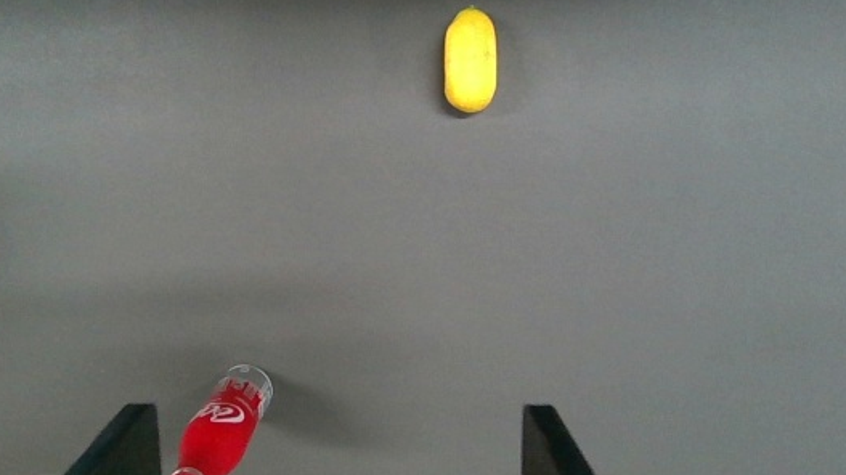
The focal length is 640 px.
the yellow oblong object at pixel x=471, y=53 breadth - 4.1 cm
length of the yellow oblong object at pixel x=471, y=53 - 8.5 cm
